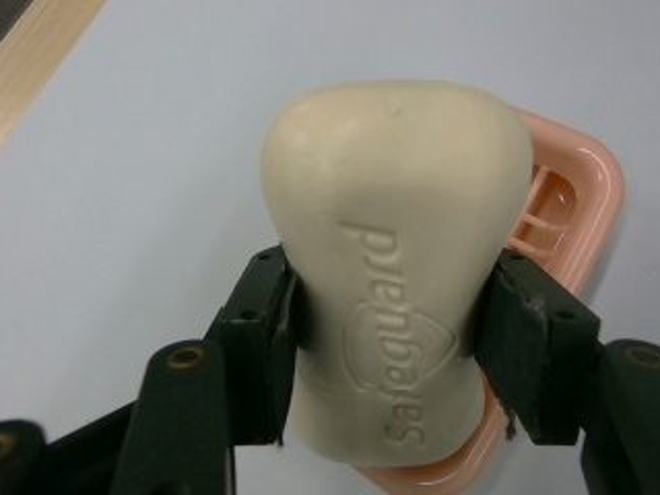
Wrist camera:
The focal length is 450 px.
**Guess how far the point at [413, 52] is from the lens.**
Roughly 20.2 centimetres from the viewpoint.

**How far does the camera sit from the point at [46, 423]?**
It's 19.5 centimetres away.

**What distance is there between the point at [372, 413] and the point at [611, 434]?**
Straight line: 4.4 centimetres.

